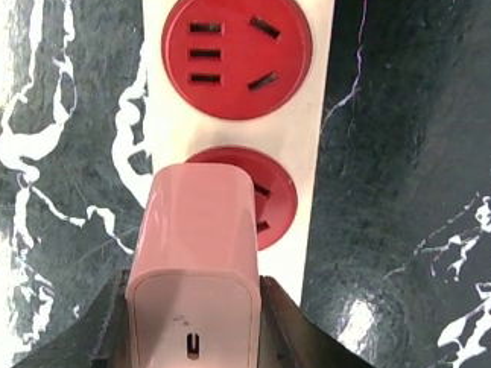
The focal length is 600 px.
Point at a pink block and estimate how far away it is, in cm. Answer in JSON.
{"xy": [192, 289], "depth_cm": 11.7}
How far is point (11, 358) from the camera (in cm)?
26.5
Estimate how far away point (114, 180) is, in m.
0.206
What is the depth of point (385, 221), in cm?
20.4
